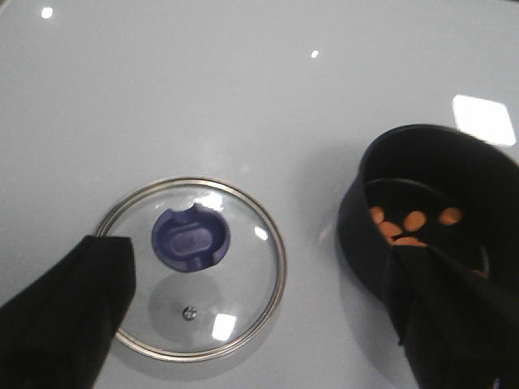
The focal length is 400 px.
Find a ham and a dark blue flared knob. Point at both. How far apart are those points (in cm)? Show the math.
Ham: pixel (409, 228), depth ≈ 40.6 cm
Dark blue flared knob: pixel (193, 268), depth ≈ 30.2 cm
Gap across the image ≈ 20.4 cm
Depth gap = 40.6 − 30.2 = 10.4 cm
Straight-line distance = √(gap across the image² + depth gap²) = √(20.4² + 10.4²) = 22.9 cm
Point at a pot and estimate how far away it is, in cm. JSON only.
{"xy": [422, 211], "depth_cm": 42.3}
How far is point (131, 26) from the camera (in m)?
0.53
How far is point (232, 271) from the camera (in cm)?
36.1
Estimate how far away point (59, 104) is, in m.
0.44
